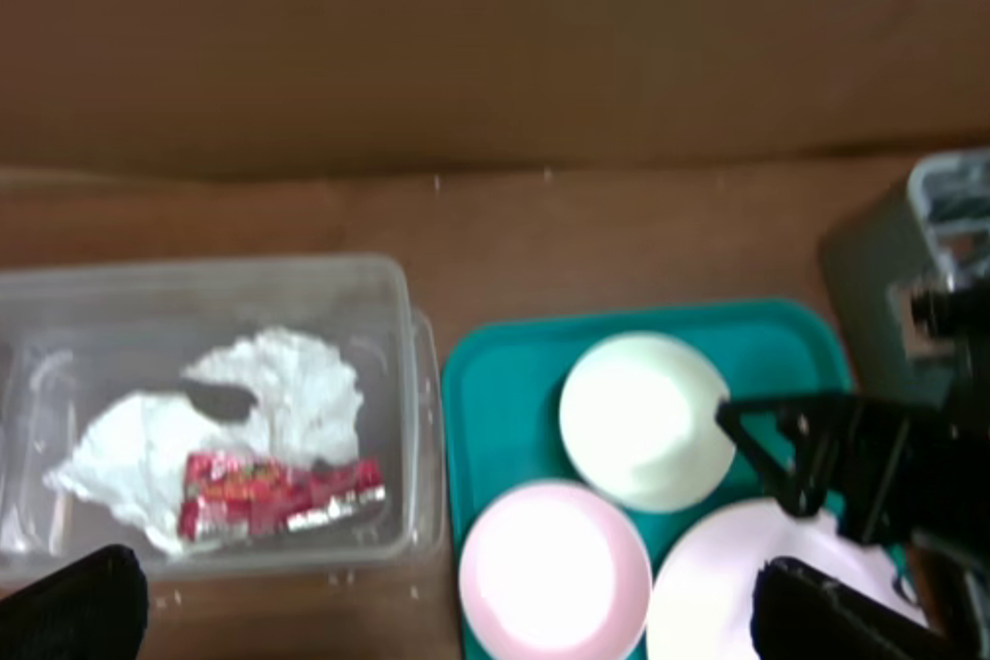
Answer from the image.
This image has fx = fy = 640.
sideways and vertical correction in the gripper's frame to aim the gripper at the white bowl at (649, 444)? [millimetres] right 143 mm, down 193 mm
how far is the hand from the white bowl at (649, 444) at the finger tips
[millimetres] ~400 mm
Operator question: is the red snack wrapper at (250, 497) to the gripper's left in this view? yes
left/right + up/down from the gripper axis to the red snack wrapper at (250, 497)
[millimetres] left 136 mm, down 202 mm
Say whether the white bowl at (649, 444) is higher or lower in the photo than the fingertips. higher
